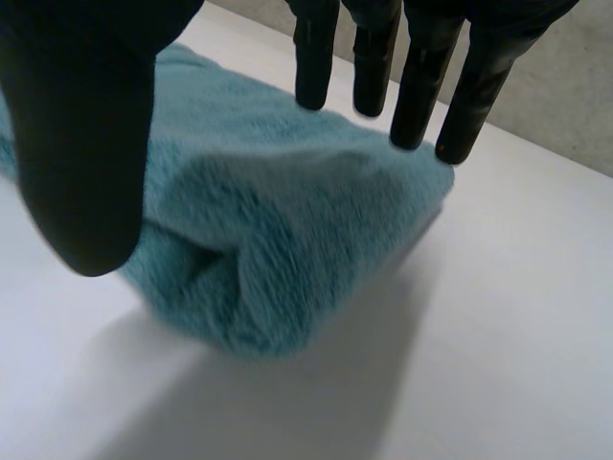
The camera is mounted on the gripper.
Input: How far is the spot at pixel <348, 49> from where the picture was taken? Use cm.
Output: Around 67.5 centimetres
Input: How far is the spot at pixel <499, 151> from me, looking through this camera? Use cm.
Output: Around 50.0 centimetres
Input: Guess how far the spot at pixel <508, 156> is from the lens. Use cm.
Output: Around 49.4 centimetres
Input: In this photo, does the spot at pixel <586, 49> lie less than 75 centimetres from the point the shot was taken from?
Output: Yes
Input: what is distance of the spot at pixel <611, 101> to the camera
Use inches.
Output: Around 20.7 inches
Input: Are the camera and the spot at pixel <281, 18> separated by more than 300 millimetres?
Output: Yes
